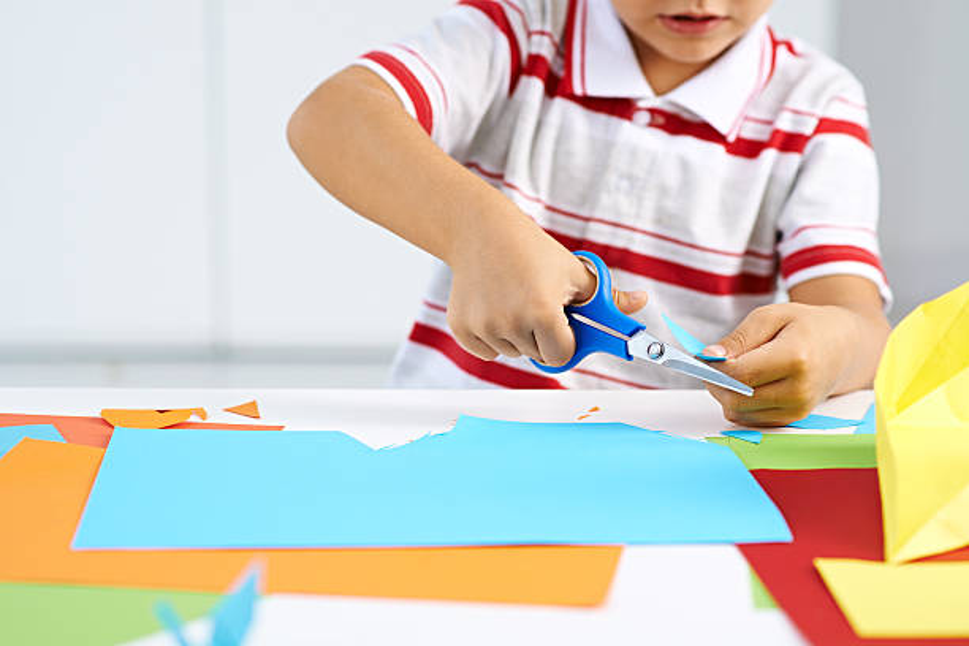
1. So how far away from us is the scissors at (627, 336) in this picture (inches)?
32.1
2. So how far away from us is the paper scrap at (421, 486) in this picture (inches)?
27.5
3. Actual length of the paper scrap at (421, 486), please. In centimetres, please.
30.3
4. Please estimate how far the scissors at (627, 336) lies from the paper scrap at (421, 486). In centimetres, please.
17.1
